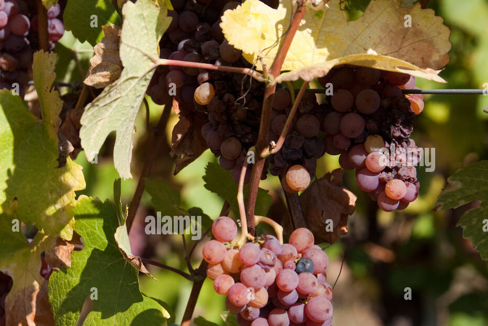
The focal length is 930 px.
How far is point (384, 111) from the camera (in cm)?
64.3
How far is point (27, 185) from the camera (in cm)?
69.4
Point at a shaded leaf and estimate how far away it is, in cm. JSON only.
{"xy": [109, 294], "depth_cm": 68.7}
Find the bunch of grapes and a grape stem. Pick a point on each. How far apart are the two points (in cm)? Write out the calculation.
Bunch of grapes: pixel (274, 307), depth: about 63.3 cm
Grape stem: pixel (212, 67), depth: about 61.2 cm
Gap across the image: about 16.5 cm
Depth gap = 63.3 - 61.2 = 2.1 cm
Total distance = sqrt(gap across the image^2 + depth gap^2) = sqrt(16.5^2 + 2.1^2) = 16.6 cm
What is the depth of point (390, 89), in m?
0.637
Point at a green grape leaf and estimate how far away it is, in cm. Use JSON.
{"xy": [25, 158], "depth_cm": 69.9}
